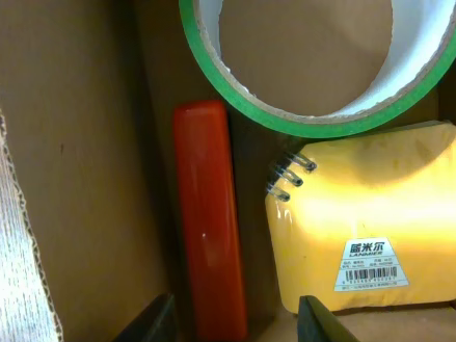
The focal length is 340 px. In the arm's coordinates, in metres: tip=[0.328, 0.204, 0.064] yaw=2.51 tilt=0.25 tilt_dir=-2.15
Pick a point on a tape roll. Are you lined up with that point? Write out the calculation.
Tape roll: pixel (431, 22)
Where the gripper would land: (239, 252)
Offset right in the image ≈ 0.062 m
Offset up in the image ≈ 0.084 m
Image right, in the arm's axes = (cos(yaw), sin(yaw)) = (cos(2.51), sin(2.51)) = (-0.807, 0.590)
Image up, in the arm's axes = (-sin(yaw), cos(yaw)) = (-0.590, -0.807)
Move = offset right × image right + offset up × image up = 0.062 × (-0.807, 0.590) + 0.084 × (-0.590, -0.807) = (-0.100, -0.031) m
Target = tip + move = (0.328, 0.204) + (-0.100, -0.031) = (0.228, 0.173) m
Length of the move = √((-0.100)² + (-0.031)²) = 0.105 m
Lined up (within 0.02 m)? 0.105 ≥ 0.02, so no
